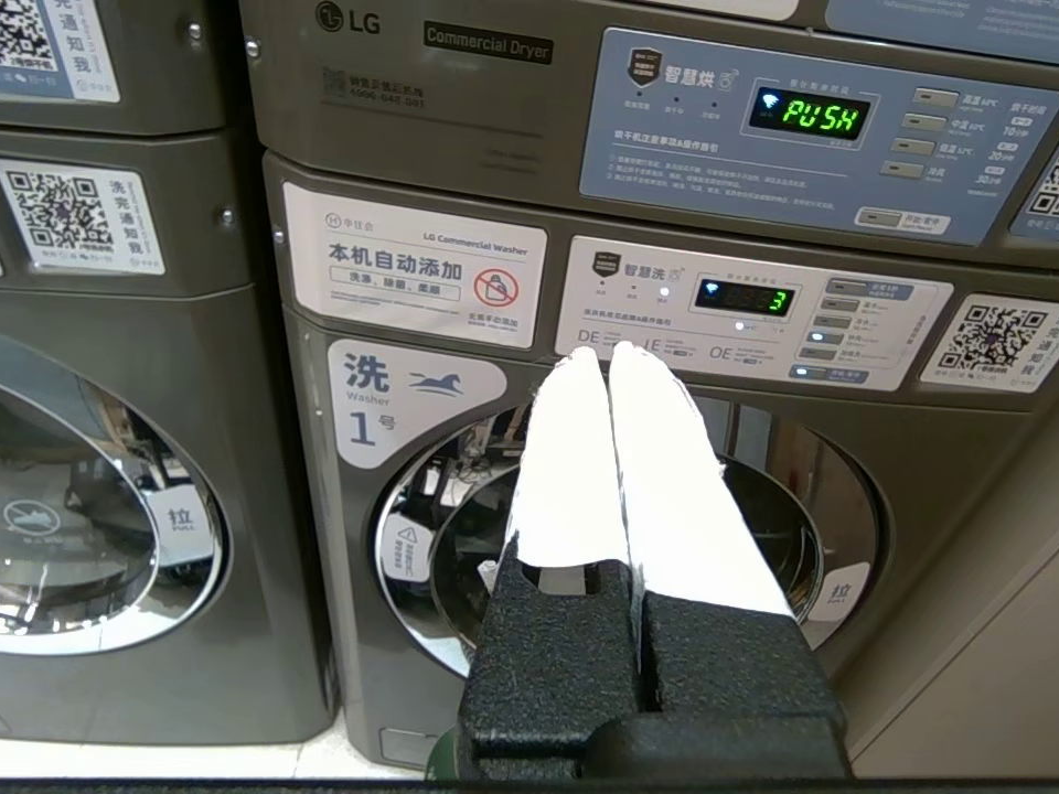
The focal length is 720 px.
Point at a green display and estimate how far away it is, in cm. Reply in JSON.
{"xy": [831, 117], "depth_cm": 43.7}
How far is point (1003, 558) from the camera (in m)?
0.76
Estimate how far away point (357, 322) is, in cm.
56.5
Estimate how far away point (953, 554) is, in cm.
79.6
